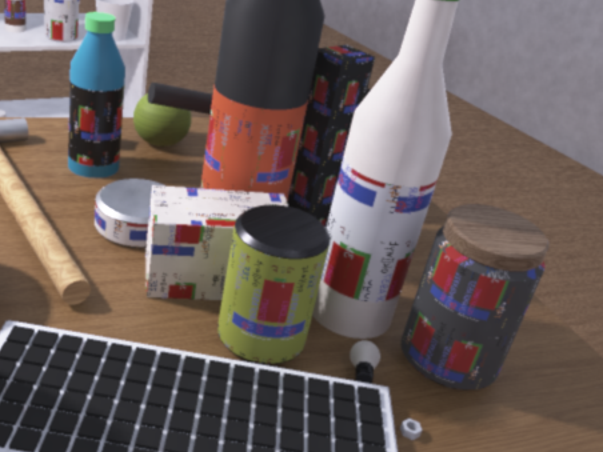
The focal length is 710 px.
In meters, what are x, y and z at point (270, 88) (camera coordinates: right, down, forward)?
(-0.027, -0.119, 0.611)

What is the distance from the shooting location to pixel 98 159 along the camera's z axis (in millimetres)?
763

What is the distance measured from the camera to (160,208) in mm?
594

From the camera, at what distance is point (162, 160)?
841mm

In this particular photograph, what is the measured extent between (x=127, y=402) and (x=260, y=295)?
0.406 feet

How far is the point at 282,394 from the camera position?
1.720 ft

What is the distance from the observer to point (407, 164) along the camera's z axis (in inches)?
21.19

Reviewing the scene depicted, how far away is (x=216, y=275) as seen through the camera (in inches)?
24.11

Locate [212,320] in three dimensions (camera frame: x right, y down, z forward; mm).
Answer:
(-76, 81, 602)

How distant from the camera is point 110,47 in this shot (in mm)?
717

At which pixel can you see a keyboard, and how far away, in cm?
(182, 431), 47.2 cm

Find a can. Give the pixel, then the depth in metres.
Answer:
[272,283], 0.524 metres

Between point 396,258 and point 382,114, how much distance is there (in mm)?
122

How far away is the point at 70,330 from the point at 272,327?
16.4 centimetres

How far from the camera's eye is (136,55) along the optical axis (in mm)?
1674
